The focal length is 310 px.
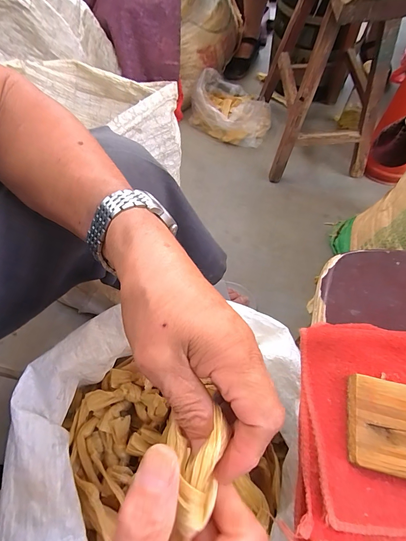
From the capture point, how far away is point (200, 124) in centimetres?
106.4

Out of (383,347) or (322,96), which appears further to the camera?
(322,96)

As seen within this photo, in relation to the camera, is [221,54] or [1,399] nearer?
[1,399]

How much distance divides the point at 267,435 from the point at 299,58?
119.8 cm

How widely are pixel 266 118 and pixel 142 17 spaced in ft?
1.525

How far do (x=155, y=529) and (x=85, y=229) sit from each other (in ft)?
0.606

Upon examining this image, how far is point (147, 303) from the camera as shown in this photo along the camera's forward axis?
0.555 feet

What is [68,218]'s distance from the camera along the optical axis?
23.6cm

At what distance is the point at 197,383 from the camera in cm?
17.0

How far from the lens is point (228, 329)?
16.4 cm

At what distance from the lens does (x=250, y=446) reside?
15.9 cm

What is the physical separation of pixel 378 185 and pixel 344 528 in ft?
3.098

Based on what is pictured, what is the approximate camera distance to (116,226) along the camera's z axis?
19.7 cm

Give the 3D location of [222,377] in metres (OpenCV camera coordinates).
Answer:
(0.009, 0.055, 0.158)

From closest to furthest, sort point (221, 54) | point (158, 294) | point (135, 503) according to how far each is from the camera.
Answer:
point (135, 503), point (158, 294), point (221, 54)

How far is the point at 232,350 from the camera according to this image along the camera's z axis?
15.8 centimetres

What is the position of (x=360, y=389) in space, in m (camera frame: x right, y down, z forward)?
(0.111, 0.086, 0.229)

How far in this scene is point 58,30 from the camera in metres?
0.767

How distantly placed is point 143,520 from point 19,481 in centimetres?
22.0

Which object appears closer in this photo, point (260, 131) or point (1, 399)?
point (1, 399)

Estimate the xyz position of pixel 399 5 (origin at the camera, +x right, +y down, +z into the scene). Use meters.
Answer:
(0.347, -0.470, 0.594)

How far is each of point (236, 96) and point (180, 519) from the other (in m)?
1.180

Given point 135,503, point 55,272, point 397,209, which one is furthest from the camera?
point 397,209
